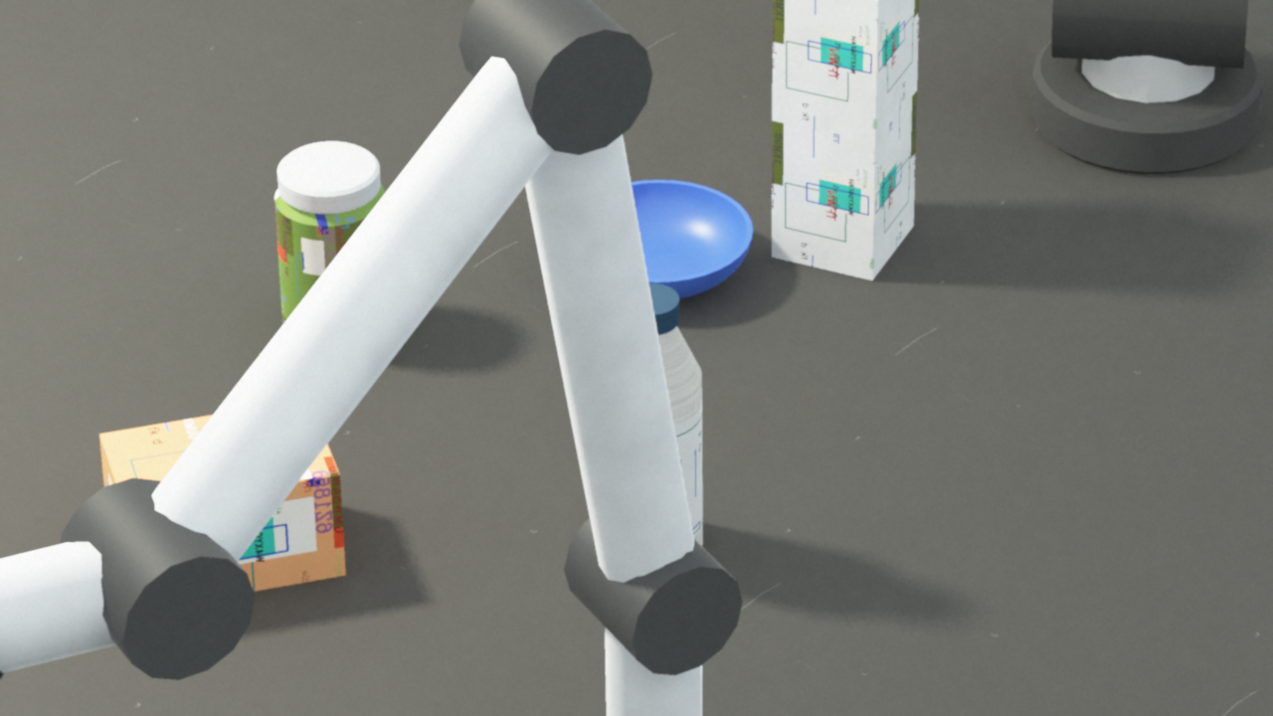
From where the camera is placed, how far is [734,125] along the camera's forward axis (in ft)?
9.611

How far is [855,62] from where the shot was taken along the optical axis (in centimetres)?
270.7

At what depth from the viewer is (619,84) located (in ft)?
6.682

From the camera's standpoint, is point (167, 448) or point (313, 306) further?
point (167, 448)

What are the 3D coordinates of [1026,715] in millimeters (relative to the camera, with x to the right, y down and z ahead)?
(199, 182, 2448)

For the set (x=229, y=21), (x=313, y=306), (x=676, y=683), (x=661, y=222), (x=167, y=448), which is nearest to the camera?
(x=313, y=306)

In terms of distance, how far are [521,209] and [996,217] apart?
0.923ft

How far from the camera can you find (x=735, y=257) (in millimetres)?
2753

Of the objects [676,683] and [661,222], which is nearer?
[676,683]

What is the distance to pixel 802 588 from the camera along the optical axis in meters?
2.540

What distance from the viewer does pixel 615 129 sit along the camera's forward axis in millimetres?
2048

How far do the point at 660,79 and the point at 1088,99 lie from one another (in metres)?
0.274

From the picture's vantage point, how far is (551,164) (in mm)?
2063

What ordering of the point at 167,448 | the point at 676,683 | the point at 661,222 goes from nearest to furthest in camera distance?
the point at 676,683 < the point at 167,448 < the point at 661,222

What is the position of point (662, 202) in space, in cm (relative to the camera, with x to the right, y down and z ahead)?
(1.6, -9.2, 282.3)

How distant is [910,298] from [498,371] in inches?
9.69

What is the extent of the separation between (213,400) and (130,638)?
75.8cm

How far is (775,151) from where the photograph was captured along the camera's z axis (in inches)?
108.82

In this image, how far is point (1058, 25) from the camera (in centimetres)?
284.5

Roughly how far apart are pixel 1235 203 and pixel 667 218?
33.9 centimetres

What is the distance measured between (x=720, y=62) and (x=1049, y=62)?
0.212 m

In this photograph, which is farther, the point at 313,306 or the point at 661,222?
the point at 661,222

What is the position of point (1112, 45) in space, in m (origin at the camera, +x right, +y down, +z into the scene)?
(0.283, -0.186, 2.852)
